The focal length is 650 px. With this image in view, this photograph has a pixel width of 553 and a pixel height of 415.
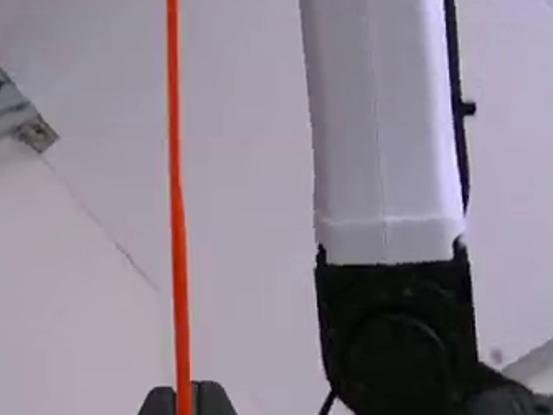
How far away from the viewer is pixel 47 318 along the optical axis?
2.082 feet

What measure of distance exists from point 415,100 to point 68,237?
604mm

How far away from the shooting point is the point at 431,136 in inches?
9.88

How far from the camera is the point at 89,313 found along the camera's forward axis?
709mm

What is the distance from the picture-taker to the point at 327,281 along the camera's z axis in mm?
260

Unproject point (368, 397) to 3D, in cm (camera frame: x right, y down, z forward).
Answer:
(3.4, 7.1, 25.2)

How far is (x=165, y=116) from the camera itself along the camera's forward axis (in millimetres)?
814

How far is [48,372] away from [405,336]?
0.441 metres

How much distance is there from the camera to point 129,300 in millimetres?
801

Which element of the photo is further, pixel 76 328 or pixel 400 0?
pixel 76 328

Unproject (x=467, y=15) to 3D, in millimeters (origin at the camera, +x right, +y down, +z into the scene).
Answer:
(220, -224, 781)

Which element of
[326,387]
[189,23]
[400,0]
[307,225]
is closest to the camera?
[400,0]

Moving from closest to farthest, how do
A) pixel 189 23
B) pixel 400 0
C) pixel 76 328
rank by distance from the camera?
pixel 400 0, pixel 76 328, pixel 189 23

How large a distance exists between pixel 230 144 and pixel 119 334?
0.272 meters

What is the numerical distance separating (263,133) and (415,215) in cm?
58.0

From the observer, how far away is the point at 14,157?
0.771 meters

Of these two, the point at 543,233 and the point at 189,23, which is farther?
the point at 543,233

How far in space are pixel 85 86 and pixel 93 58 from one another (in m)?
0.038

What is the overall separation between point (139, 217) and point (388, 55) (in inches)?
25.45

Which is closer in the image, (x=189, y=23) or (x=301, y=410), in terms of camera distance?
(x=189, y=23)

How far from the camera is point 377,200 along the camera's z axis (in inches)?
10.03

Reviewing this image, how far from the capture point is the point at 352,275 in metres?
0.257

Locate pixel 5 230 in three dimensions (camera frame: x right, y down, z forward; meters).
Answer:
(-0.290, 0.025, 0.665)
